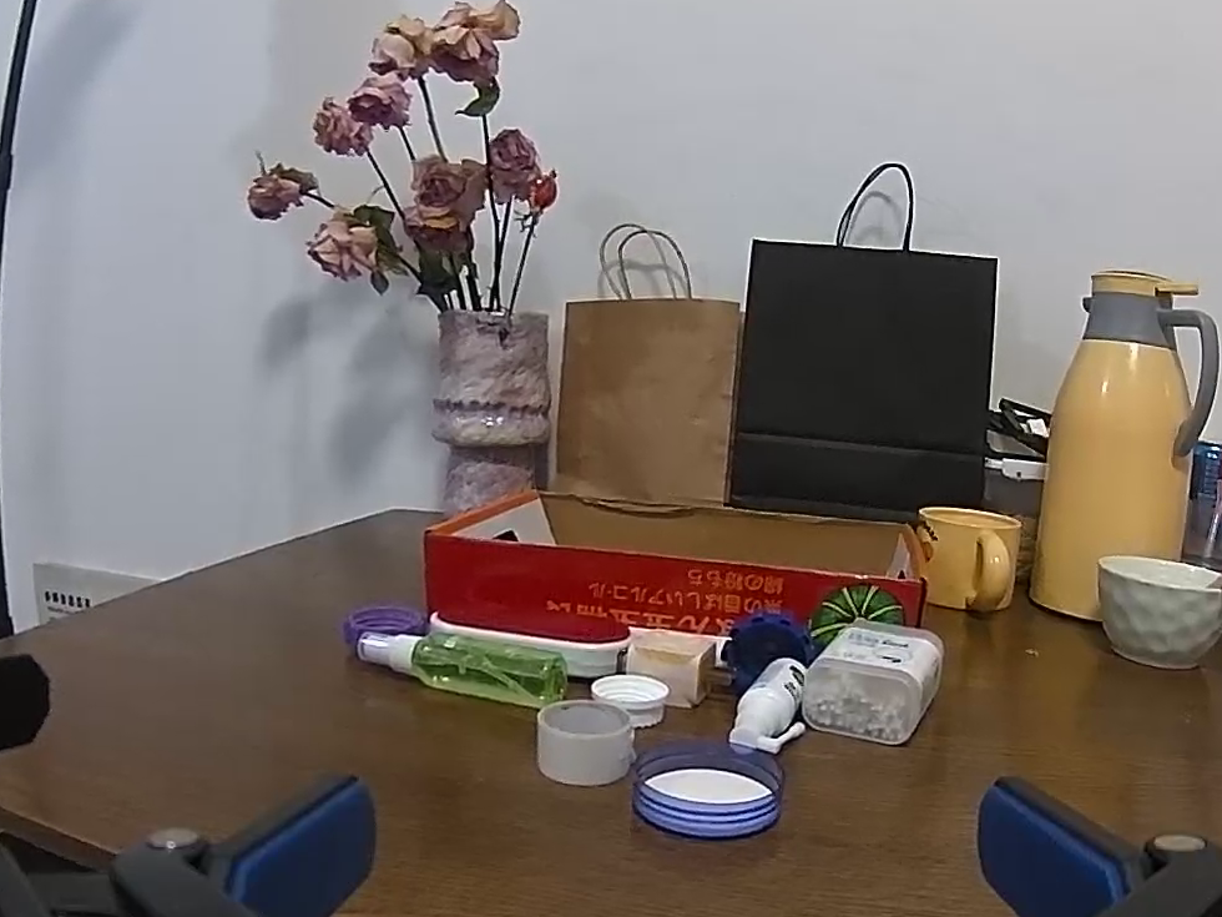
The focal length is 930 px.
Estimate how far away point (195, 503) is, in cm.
122.0
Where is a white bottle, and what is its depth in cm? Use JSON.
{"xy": [763, 725], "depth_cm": 45.3}
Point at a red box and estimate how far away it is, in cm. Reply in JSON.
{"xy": [535, 562], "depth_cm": 59.4}
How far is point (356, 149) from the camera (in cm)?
90.9
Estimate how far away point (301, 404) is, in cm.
115.2
